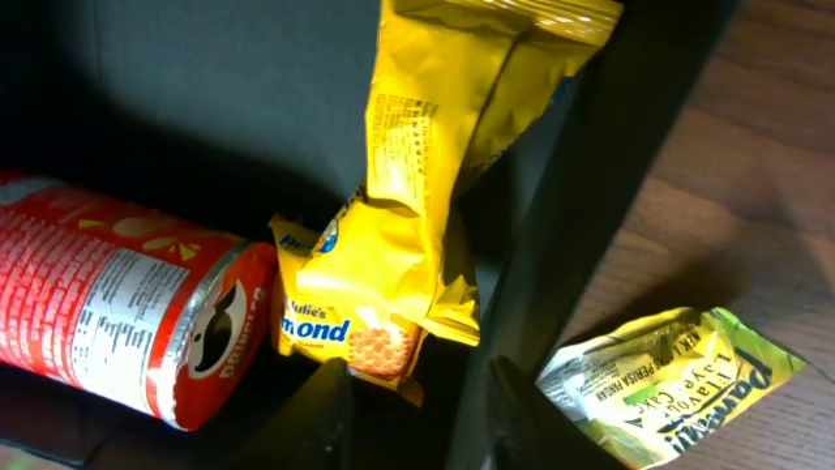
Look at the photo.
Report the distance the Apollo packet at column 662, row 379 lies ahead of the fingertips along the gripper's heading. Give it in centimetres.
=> 3.4
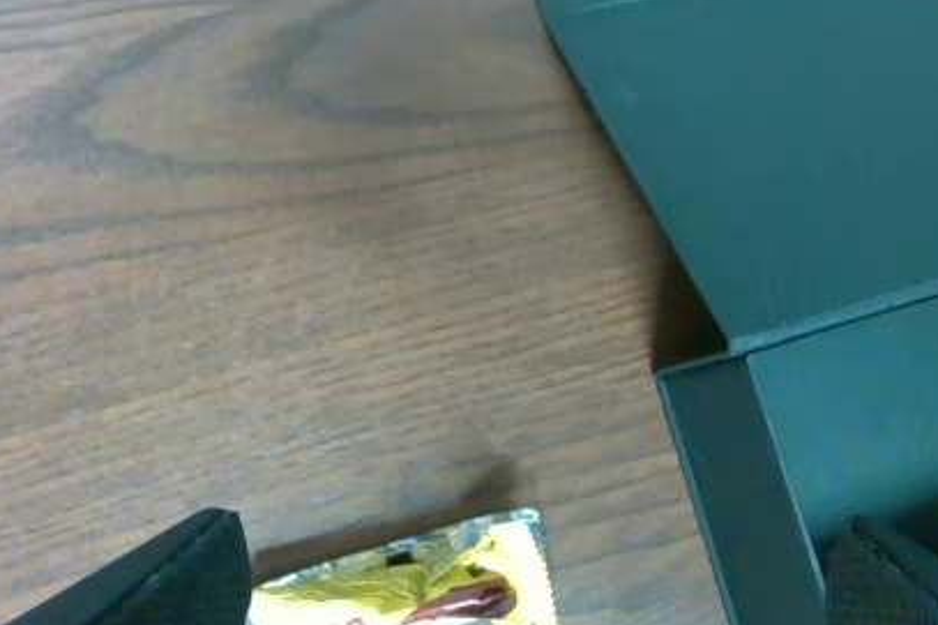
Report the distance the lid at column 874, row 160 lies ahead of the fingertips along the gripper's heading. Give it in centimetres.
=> 20.5
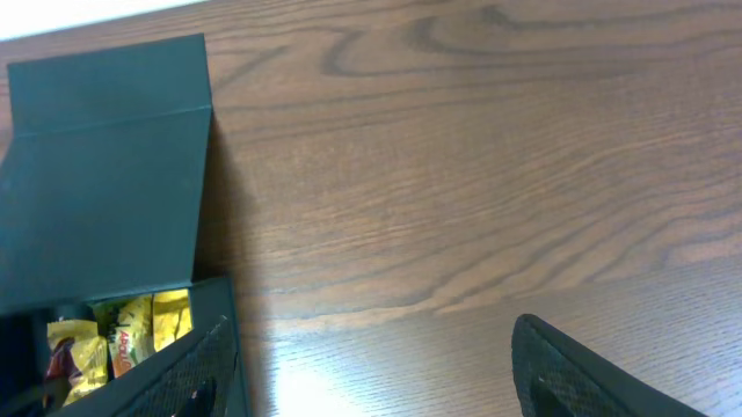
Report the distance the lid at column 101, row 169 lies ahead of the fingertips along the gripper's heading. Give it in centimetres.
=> 25.1
